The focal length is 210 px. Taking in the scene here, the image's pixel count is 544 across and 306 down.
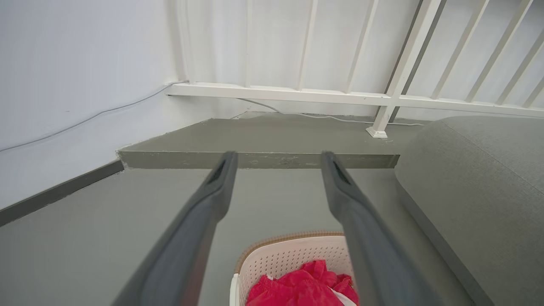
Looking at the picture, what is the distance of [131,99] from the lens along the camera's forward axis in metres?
0.636

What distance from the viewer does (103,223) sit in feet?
1.807

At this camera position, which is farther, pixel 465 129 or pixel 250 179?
pixel 250 179

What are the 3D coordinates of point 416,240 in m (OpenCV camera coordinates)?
(0.414, 0.267, 0.584)

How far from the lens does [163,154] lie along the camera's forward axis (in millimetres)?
710

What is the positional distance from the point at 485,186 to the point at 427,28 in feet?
1.860

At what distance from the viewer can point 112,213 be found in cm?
57.6

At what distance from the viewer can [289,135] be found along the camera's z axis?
86.0 centimetres

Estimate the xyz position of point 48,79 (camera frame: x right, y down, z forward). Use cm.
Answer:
(-53.0, -16.0, 46.9)

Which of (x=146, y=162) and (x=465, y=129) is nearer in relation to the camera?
(x=465, y=129)

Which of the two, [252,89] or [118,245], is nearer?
[118,245]

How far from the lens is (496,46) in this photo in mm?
754

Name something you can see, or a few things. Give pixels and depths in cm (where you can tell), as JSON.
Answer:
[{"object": "white railing", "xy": [383, 97], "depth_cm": 81.4}, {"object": "thin cable", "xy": [85, 120]}, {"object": "white wall", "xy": [63, 63], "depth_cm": 48.1}]

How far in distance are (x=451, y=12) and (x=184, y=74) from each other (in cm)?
107.4

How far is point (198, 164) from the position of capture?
29.39 inches

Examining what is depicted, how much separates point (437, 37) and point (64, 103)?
1.346 meters

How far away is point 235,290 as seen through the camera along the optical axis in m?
0.341

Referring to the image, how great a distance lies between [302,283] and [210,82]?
0.741 meters
